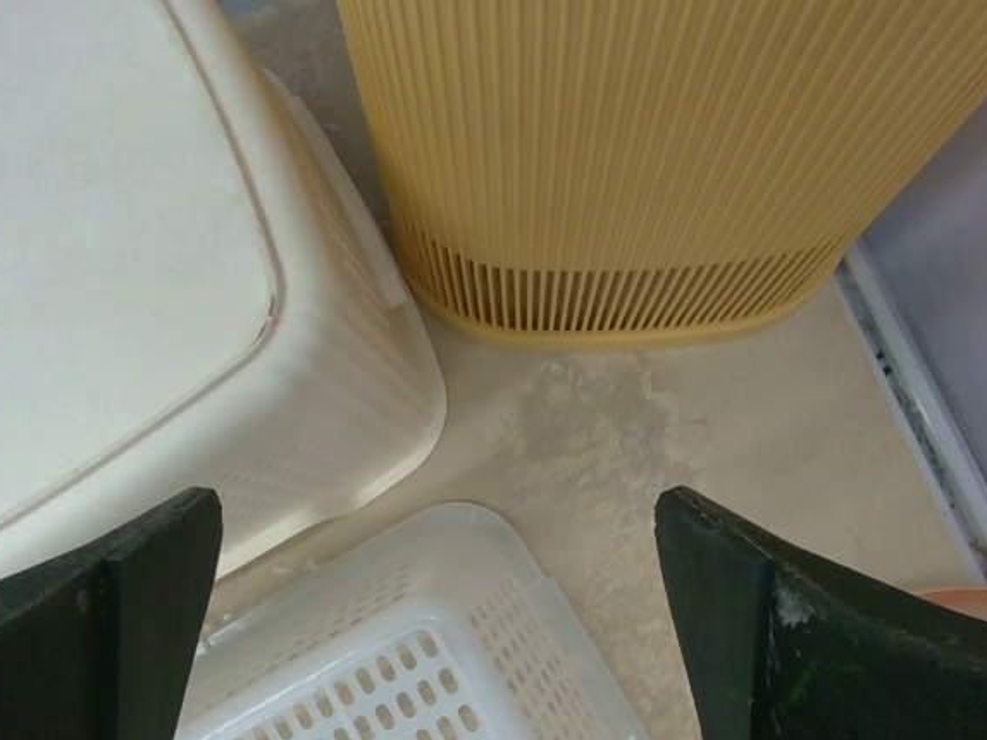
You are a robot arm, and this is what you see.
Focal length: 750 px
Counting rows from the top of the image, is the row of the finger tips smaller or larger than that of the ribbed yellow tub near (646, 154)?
larger

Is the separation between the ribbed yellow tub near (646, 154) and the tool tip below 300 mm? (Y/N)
Y

